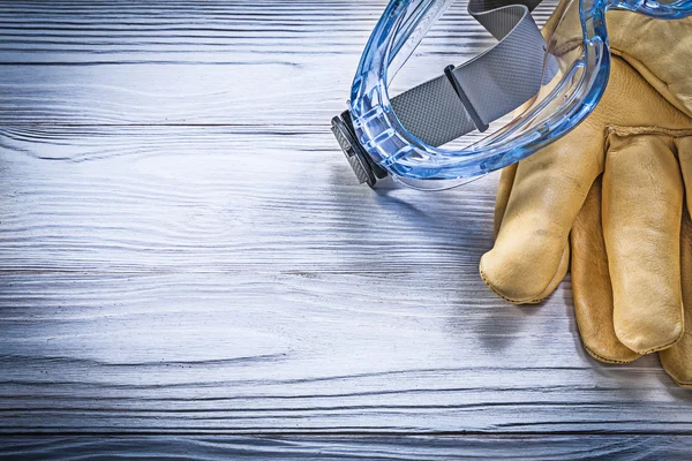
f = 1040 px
(1) Tell me the width of the glove finger at x=644, y=240 in the real world. Answer in inches. No need to be exact.
Solution: 1 in
(2) Looking at this picture, how long is the glove finger at x=644, y=240? Answer in inches. No need to be exact.
Solution: 3 in
